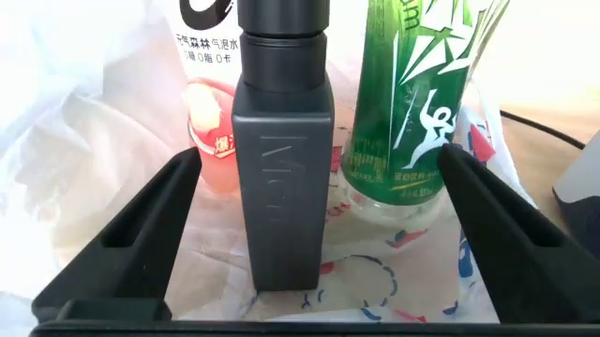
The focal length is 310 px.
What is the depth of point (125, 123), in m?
0.18
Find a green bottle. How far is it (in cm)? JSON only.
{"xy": [427, 36], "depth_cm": 12.3}
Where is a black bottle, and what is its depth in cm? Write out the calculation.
Position in the image: (284, 97)
Edge pixels: (235, 145), (331, 145)
Span in pixels = 331 - 235 = 96 px
True span: about 3.1 cm
Depth = focal length * true span / span in pixels = 310 * 3.1 / 96 = 10.0 cm
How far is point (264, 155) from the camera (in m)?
0.10
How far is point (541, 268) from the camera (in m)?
0.07
